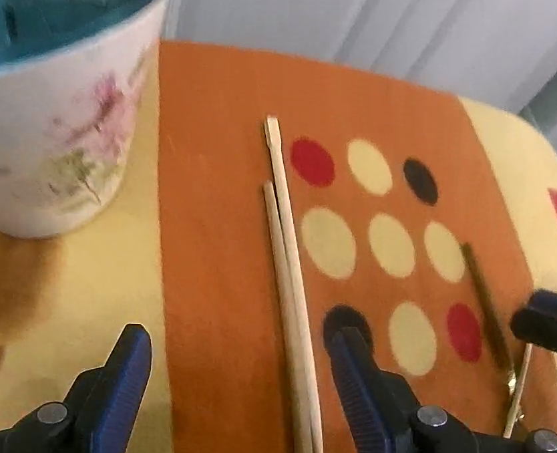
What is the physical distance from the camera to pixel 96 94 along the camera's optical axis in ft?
0.356

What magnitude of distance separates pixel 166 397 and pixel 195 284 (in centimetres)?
5.3

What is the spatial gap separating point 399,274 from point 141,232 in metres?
0.140

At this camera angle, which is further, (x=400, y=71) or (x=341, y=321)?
(x=400, y=71)

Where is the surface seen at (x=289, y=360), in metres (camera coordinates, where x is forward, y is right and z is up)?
(0.179, 0.006, -0.060)

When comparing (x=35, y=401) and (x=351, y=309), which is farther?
(x=351, y=309)

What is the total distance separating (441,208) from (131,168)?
19.6 centimetres

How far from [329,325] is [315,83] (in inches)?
6.84

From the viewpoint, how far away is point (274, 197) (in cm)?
21.7

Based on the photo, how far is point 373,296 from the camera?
21.0cm

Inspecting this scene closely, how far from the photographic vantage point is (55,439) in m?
0.064

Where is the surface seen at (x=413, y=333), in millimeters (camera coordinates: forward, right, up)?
(207, 73, -56)

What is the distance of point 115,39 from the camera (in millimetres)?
96

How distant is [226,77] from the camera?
25.7 cm

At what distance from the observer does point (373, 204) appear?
24.2cm

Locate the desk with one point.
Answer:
(513, 147)

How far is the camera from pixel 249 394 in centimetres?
16.7

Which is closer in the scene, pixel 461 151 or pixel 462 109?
pixel 461 151

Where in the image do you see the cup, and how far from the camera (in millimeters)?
(25, 83), 84 millimeters
